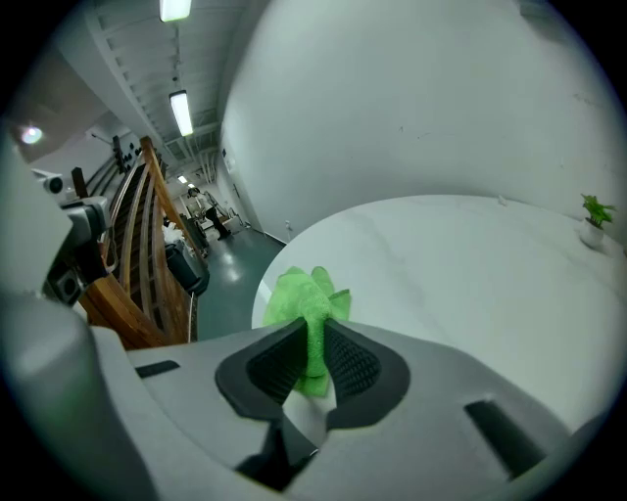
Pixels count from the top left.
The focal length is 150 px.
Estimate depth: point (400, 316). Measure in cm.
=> 12.5 centimetres.
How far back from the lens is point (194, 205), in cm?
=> 366.6 centimetres.
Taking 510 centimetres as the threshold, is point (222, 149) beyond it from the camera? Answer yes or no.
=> No.
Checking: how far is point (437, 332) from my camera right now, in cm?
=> 9.8 centimetres.
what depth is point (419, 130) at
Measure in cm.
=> 33.9 centimetres.
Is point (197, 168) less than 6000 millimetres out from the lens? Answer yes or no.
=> Yes.
